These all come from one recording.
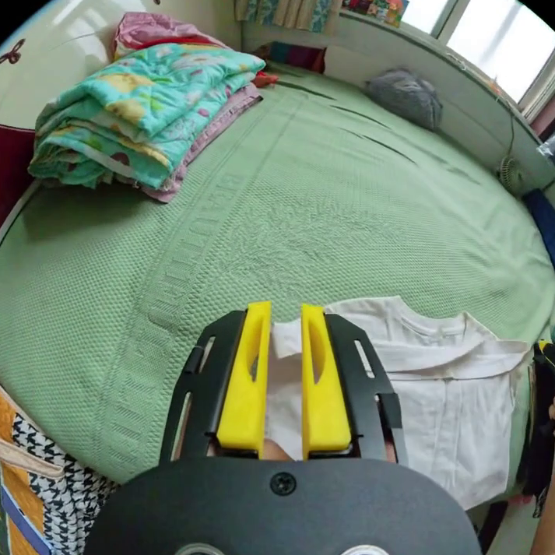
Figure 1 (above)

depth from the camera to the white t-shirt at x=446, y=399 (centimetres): 24.4
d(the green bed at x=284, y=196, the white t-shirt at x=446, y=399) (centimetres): 43.6
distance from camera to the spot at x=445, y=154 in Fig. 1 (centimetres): 71.3
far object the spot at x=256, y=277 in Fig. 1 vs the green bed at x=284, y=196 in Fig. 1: green bed at x=284, y=196 in Fig. 1
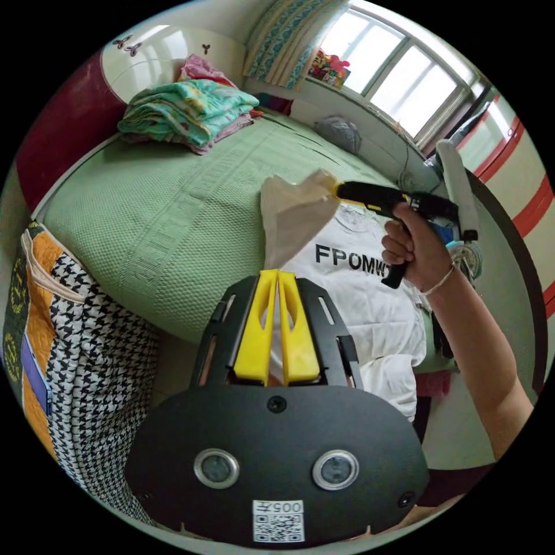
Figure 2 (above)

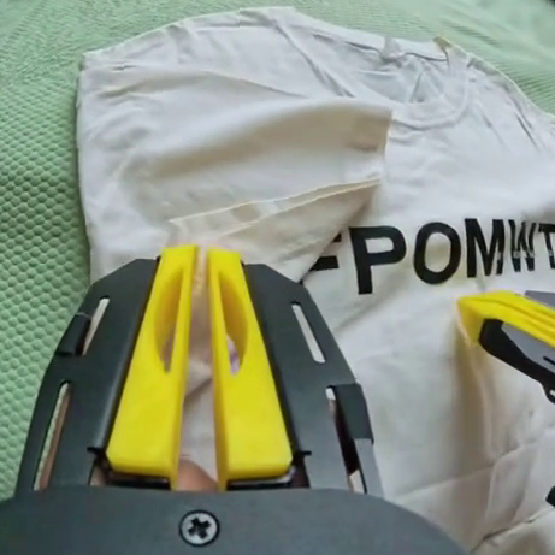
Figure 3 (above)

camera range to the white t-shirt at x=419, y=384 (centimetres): 20.4
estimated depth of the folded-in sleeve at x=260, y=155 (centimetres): 20.3
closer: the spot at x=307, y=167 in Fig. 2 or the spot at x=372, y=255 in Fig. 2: spot at x=372, y=255 in Fig. 2
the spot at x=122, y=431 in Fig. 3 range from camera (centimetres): 6.3
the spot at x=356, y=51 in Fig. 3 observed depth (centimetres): 26.3
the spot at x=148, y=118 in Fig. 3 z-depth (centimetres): 18.5
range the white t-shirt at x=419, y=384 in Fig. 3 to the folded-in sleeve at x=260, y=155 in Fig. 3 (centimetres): 17.4
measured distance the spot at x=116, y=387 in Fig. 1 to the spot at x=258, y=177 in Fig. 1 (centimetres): 40.6
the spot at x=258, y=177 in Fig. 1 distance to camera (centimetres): 39.8
